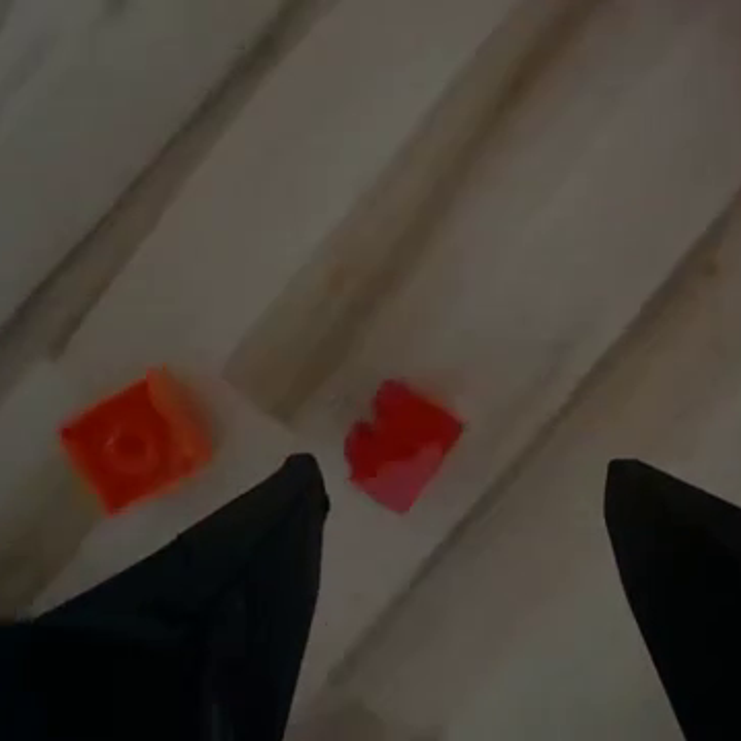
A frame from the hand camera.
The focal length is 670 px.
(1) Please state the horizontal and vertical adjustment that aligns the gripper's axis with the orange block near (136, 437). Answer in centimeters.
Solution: It's 9.0 cm left and 2.6 cm down.
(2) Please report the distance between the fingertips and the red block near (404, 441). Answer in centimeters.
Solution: Close to 8.0 cm.
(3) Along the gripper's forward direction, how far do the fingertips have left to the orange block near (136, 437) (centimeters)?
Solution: 7.7 cm forward.
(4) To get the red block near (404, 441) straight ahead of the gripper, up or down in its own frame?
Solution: The gripper should go down.
